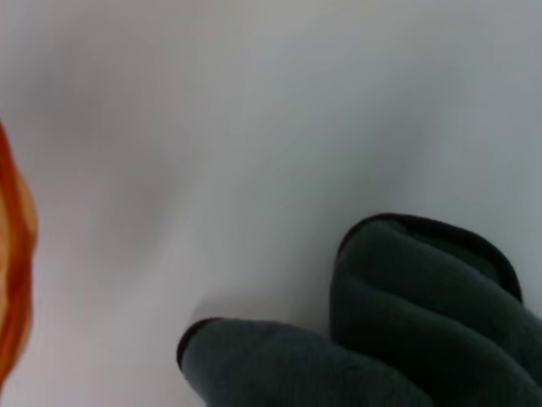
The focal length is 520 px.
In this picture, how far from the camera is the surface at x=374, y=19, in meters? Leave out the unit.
0.281
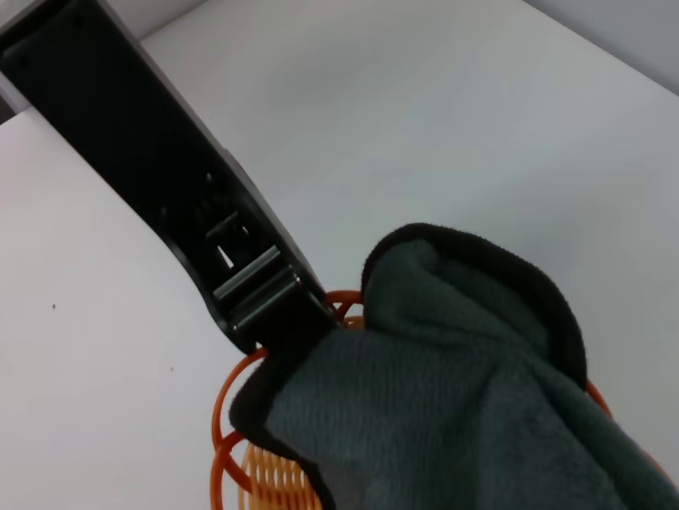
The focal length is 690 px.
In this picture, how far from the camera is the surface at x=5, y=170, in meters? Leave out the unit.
0.371
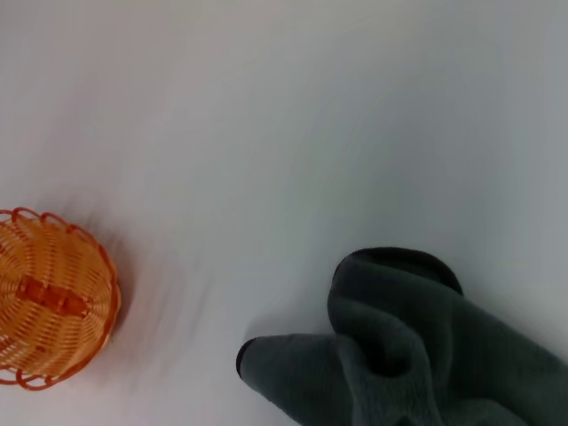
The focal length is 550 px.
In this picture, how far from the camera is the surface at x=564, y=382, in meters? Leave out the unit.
0.289
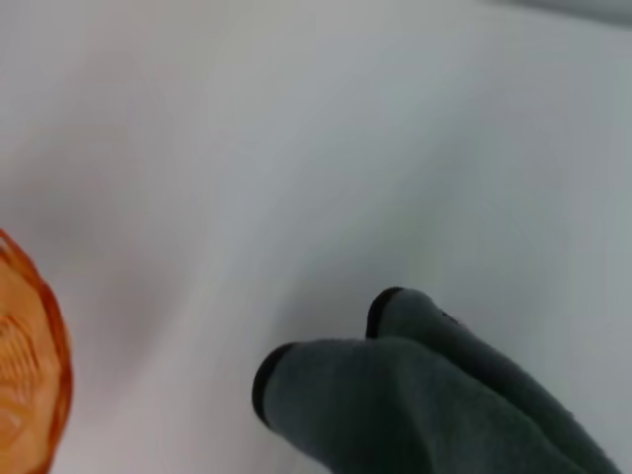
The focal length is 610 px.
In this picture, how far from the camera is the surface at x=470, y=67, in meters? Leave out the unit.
0.367
